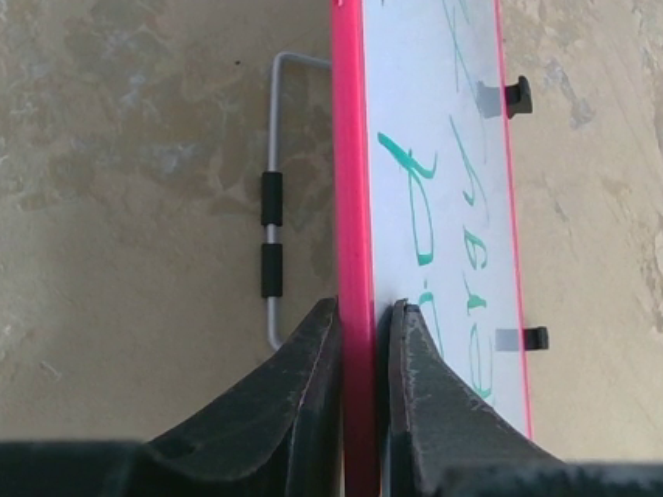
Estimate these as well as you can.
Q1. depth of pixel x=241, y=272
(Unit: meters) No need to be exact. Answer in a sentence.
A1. The distance between the lens and pixel x=241, y=272 is 0.32 m.

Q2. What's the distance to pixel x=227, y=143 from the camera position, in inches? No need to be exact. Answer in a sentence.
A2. Pixel x=227, y=143 is at a depth of 13 in.

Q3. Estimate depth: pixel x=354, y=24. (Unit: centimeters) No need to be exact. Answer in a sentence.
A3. Pixel x=354, y=24 lies at roughly 14 cm from the camera.

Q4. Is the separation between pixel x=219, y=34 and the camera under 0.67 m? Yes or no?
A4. Yes.

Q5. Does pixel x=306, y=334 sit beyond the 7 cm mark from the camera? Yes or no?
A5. Yes.

